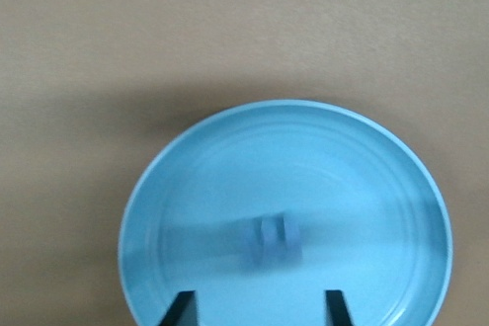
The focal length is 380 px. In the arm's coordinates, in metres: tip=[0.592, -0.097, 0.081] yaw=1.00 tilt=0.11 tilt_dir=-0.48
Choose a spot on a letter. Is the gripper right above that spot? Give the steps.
Letter: pixel (271, 243)
Spot straight below the gripper: (265, 236)
Offset right in the image ~ 0.004 m
Offset up in the image ~ -0.005 m
Image right, in the arm's axes = (cos(yaw), sin(yaw)) = (cos(1.00), sin(1.00)) = (0.540, 0.841)
Image up, in the arm's axes = (-sin(yaw), cos(yaw)) = (-0.841, 0.540)
Move = offset right * image right + offset up * image up = 0.004 * (0.540, 0.841) + (-0.005) * (-0.841, 0.540) = (0.006, 0.001) m
Goal = tip + move = (0.592, -0.097) + (0.006, 0.001) = (0.598, -0.096) m
Distance to move = sqrt(0.006**2 + 0.001**2) = 0.006 m
Lined up (within 0.02 m)? 0.006 < 0.02, so yes
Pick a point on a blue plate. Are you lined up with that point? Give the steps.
Blue plate: pixel (381, 176)
Spot straight below the gripper: (265, 236)
Offset right in the image ~ 0.071 m
Offset up in the image ~ 0.037 m
Image right, in the arm's axes = (cos(yaw), sin(yaw)) = (cos(1.00), sin(1.00)) = (0.540, 0.841)
Image up, in the arm's axes = (-sin(yaw), cos(yaw)) = (-0.841, 0.540)
Move = offset right * image right + offset up * image up = 0.071 * (0.540, 0.841) + 0.037 * (-0.841, 0.540) = (0.007, 0.080) m
Goal = tip + move = (0.592, -0.097) + (0.007, 0.080) = (0.599, -0.017) m
Distance to move = sqrt(0.007**2 + 0.080**2) = 0.080 m
Lined up (within 0.02 m)? 0.080 >= 0.02, so no
